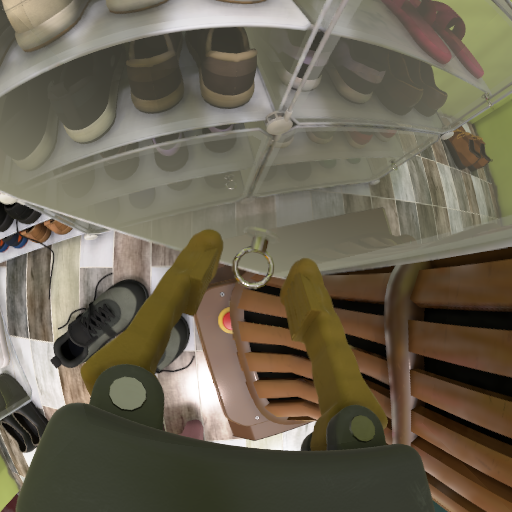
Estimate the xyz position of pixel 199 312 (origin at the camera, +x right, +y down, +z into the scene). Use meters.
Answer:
(-0.097, 0.097, 0.411)

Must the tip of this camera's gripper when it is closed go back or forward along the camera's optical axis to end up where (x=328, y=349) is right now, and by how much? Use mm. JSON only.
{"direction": "back", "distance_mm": 48}

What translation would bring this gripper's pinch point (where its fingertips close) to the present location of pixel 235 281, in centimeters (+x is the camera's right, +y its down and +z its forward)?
(-3.4, 3.8, 29.3)

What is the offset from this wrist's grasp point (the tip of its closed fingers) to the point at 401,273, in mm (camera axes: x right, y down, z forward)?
(103, 6, 17)

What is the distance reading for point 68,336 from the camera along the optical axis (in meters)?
0.46

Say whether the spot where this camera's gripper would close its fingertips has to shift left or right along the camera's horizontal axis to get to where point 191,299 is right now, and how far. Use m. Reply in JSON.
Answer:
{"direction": "left", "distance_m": 0.026}

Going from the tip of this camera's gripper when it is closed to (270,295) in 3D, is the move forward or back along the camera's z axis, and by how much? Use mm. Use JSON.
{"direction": "forward", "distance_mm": 232}

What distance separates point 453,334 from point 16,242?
2.808 feet

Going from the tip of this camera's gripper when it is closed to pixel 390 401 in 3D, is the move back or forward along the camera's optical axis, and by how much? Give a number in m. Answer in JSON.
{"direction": "forward", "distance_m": 0.026}

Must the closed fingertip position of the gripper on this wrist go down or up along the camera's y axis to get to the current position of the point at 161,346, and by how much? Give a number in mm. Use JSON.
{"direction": "down", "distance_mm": 23}

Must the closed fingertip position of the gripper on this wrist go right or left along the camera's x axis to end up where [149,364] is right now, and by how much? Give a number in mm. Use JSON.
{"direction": "left", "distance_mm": 29}

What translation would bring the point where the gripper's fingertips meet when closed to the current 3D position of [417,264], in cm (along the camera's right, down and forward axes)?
(11.5, -0.1, 1.3)

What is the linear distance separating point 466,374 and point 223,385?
387 mm

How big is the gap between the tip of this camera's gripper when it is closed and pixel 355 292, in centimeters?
12.6

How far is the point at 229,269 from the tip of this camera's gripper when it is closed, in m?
0.36

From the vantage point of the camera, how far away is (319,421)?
68mm

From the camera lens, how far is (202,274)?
98 mm

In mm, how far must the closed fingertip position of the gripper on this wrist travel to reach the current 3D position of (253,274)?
285

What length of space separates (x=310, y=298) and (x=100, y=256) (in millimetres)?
634

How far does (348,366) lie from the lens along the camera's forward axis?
79 millimetres
